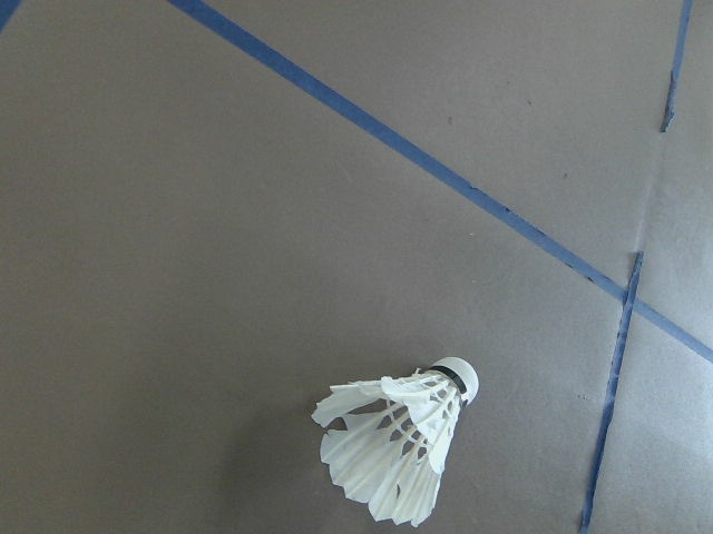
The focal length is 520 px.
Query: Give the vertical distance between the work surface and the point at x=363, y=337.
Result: 0 mm
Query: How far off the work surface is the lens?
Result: 232 mm
